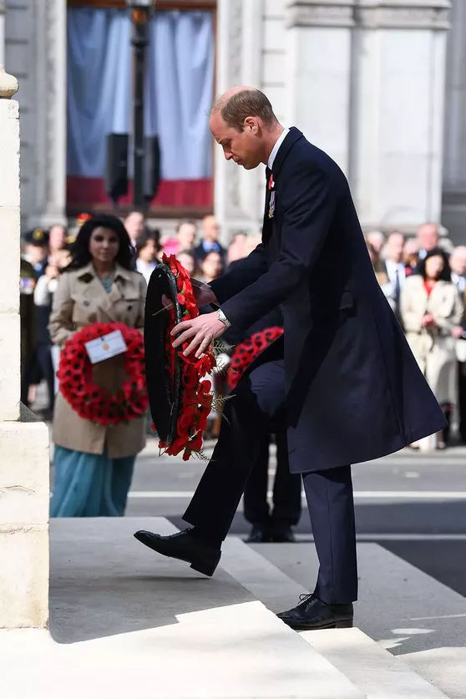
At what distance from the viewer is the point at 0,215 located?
15.7 ft

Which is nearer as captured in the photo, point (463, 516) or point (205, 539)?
point (205, 539)

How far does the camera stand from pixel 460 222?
2217 cm

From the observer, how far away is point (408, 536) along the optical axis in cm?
955

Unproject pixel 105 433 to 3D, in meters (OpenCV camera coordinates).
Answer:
(-0.72, 0.47, 9.02)

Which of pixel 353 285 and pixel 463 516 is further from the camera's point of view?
pixel 463 516

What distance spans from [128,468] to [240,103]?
13.1 ft

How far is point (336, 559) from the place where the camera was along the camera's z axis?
18.5 feet

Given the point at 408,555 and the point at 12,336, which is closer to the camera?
the point at 12,336

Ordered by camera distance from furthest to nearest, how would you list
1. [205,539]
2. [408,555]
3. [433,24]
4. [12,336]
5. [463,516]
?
[433,24] → [463,516] → [408,555] → [205,539] → [12,336]

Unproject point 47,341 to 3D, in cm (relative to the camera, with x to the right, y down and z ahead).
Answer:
(-189, -8, 1616)

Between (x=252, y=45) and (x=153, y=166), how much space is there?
4.41 meters

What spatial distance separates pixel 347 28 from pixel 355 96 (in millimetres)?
925

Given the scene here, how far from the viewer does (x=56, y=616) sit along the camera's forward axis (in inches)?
207

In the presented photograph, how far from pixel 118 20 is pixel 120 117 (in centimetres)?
130

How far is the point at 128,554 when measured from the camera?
21.4ft

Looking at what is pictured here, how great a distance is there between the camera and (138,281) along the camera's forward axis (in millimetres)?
9289

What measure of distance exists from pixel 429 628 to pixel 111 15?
53.1 ft

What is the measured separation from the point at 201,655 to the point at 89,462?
14.3 ft

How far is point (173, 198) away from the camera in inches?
862

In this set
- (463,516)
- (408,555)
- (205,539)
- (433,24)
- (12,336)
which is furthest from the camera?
(433,24)

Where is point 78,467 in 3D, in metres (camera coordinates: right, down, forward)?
(-0.88, 0.67, 9.06)

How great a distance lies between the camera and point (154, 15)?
2144 cm
